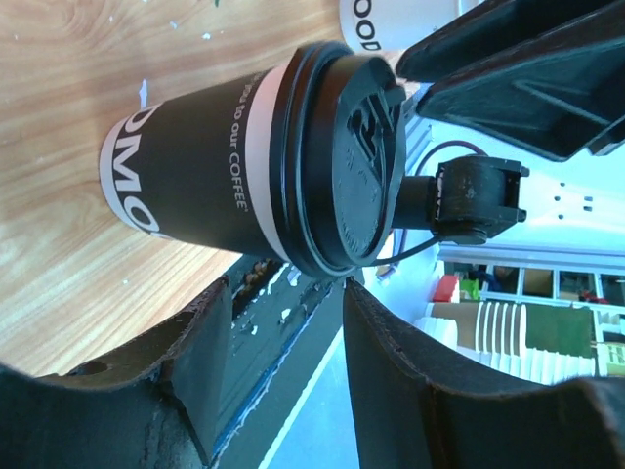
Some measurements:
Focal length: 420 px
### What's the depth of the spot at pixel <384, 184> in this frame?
About 6.8 inches from the camera.

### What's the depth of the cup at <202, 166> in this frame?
About 5.7 inches from the camera.

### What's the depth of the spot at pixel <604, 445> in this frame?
About 1.3 inches from the camera.

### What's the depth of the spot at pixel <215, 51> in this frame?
About 10.1 inches from the camera.

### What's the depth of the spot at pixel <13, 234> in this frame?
About 6.2 inches from the camera.

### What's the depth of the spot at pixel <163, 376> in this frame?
About 2.7 inches from the camera.

